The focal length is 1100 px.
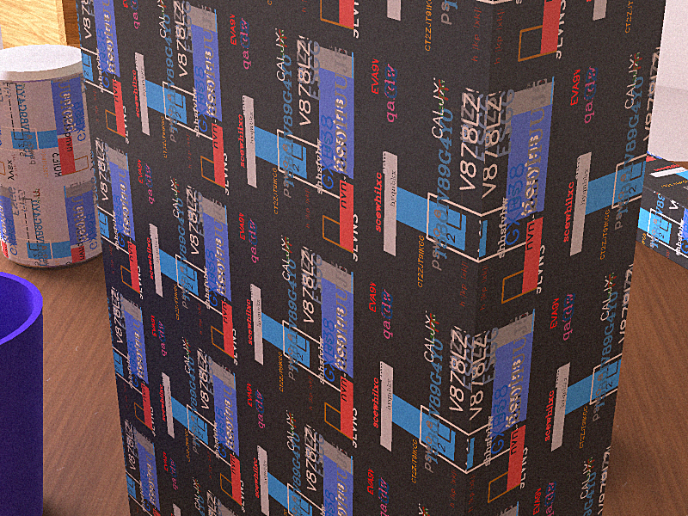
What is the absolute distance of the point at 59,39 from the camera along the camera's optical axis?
84.94 inches

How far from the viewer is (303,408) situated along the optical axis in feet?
1.04

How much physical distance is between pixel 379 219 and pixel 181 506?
18.4 centimetres

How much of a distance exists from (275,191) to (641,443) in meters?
0.27

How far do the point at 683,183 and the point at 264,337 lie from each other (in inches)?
17.08

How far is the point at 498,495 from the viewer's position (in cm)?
27.9

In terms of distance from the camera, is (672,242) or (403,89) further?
(672,242)

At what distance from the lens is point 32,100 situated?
2.000 feet

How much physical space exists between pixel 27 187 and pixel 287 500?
354mm

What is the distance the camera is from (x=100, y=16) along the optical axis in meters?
0.35

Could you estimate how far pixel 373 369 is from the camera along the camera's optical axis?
28.5cm

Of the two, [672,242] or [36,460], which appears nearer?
[36,460]

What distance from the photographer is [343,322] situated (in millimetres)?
289

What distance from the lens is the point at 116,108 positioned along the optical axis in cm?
35.5

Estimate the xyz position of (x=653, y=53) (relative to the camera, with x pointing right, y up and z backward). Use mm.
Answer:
(73, 48, -258)

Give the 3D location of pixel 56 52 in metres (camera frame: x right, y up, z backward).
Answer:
(-0.168, 0.120, -0.643)

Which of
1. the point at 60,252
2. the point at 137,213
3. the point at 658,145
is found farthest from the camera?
the point at 658,145

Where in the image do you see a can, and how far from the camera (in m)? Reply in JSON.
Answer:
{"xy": [46, 160], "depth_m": 0.626}
